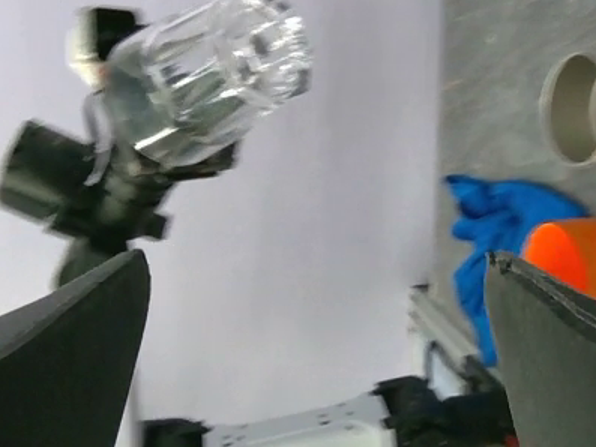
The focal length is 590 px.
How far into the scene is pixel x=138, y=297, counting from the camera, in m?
0.142 metres
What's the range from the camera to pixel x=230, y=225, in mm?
890 millimetres
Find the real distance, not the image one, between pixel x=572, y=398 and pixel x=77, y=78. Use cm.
81.5 centimetres
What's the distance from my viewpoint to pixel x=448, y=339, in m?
0.825 metres
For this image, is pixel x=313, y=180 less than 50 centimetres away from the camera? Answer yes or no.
no
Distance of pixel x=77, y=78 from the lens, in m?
0.799 metres
